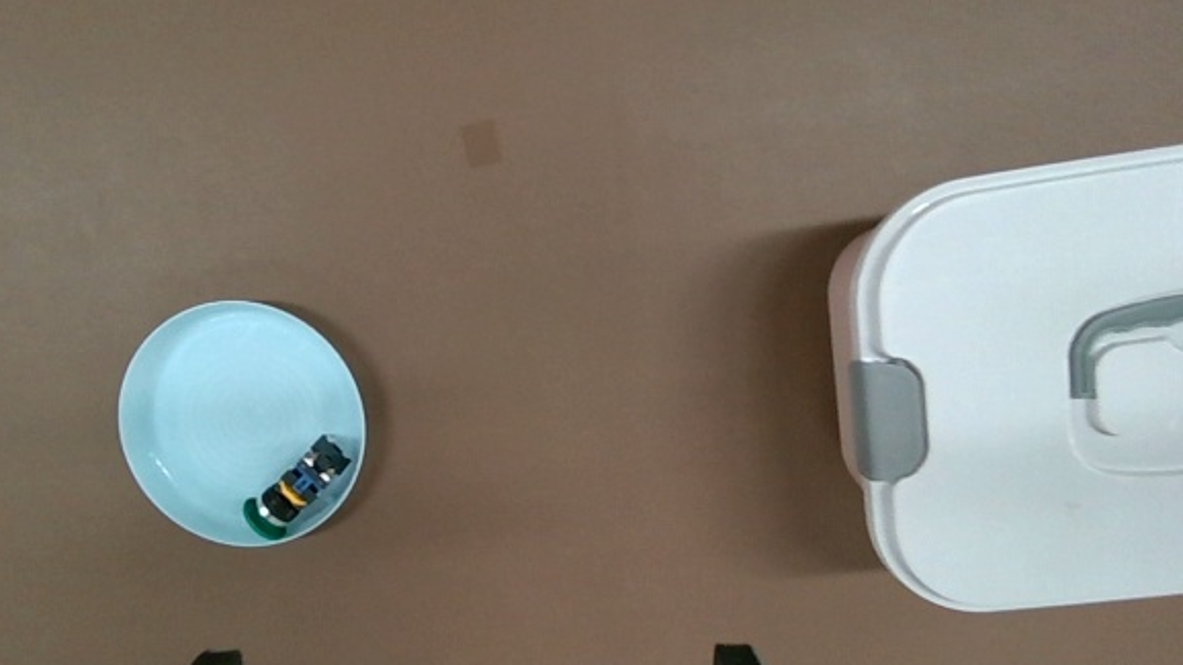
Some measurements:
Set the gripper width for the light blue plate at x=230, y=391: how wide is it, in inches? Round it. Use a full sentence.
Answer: To fit around the light blue plate at x=230, y=391, the fingers should spread 7 inches.
